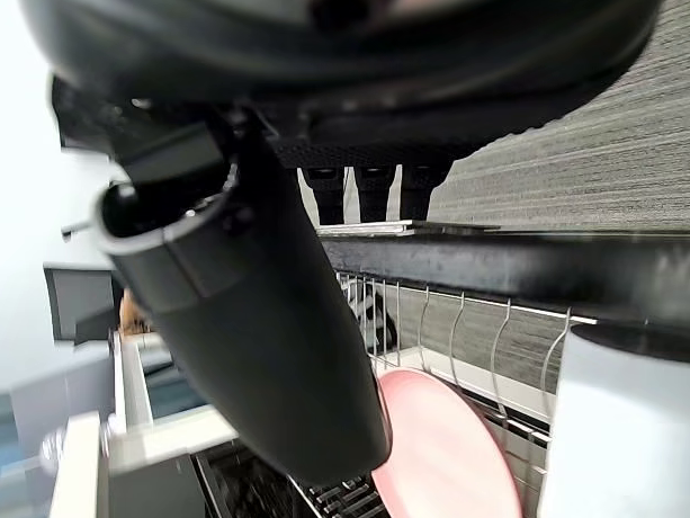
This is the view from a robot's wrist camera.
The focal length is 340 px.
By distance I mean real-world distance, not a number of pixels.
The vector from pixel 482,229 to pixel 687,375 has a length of 0.076 meters.
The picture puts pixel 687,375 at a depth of 0.095 meters.
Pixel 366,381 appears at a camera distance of 0.078 meters.
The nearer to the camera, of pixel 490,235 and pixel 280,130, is pixel 280,130.
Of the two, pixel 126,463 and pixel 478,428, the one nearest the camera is pixel 478,428.
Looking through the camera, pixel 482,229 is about 0.134 meters away.
